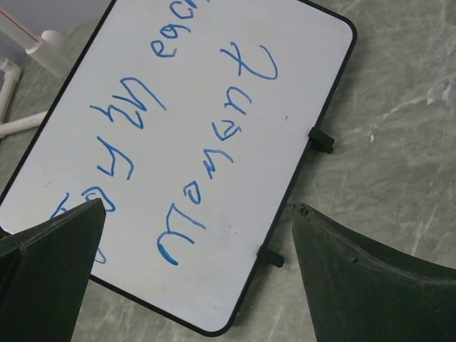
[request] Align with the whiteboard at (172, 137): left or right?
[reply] For the whiteboard at (172, 137), it's left.
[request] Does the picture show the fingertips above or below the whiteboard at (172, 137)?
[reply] In the picture, the fingertips are below the whiteboard at (172, 137).
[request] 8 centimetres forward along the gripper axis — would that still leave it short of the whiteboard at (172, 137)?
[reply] yes
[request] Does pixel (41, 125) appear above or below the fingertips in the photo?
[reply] In the photo, pixel (41, 125) is above the fingertips.
